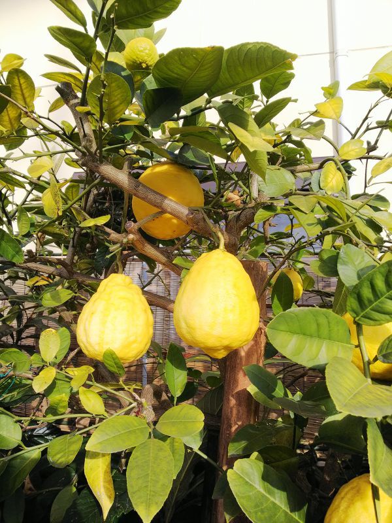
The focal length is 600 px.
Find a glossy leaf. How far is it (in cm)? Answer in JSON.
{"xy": [310, 336], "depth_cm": 69.1}
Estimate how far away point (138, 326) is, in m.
0.868
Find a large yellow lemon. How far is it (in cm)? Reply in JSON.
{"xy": [217, 305], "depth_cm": 75.7}
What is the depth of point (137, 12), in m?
0.754
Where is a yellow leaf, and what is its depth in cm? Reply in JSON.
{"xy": [331, 178], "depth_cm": 92.2}
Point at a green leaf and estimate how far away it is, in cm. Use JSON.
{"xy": [249, 65], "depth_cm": 74.1}
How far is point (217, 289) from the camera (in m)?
0.767
